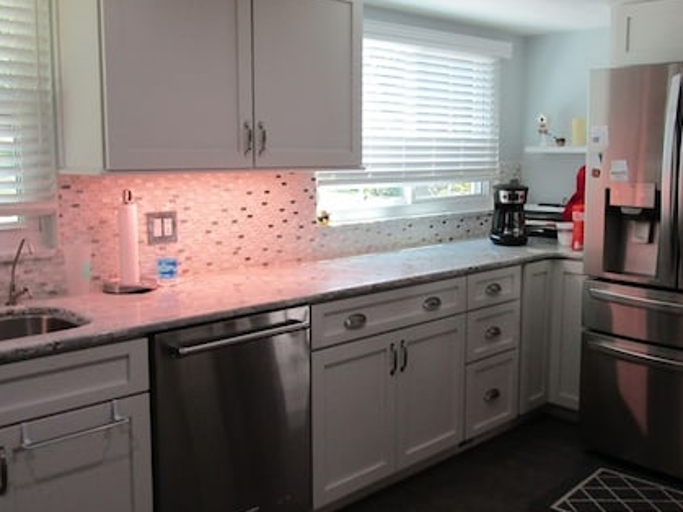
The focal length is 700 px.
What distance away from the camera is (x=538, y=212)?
4.17 meters

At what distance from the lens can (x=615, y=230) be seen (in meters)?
3.17

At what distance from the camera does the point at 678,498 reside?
2.92 m

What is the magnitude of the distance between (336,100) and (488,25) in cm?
152

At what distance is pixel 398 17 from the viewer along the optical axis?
365cm

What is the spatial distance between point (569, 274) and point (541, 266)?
0.50ft

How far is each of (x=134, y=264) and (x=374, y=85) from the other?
1.63m

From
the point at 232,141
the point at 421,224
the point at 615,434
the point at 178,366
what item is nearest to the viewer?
the point at 178,366

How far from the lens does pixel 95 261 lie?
2709mm

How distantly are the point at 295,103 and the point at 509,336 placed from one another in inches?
62.9

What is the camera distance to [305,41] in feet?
9.39

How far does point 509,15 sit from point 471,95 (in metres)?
0.60

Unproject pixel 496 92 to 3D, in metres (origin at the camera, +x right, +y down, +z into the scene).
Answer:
(0.98, -1.04, 4.32)

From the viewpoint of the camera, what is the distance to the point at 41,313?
2.42 metres

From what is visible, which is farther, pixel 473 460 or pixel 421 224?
pixel 421 224

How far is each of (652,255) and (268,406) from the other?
1837mm

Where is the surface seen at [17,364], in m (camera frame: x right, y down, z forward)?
(-0.87, 0.29, 1.94)

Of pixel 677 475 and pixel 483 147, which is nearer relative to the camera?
pixel 677 475

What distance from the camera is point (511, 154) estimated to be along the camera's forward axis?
4.49 meters

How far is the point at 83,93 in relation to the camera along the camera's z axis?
8.04ft

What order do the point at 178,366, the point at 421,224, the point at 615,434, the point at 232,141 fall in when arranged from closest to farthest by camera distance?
the point at 178,366 → the point at 232,141 → the point at 615,434 → the point at 421,224

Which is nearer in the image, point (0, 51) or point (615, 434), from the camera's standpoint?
point (0, 51)

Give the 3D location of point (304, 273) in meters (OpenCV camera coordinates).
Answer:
(-0.16, 0.07, 3.05)
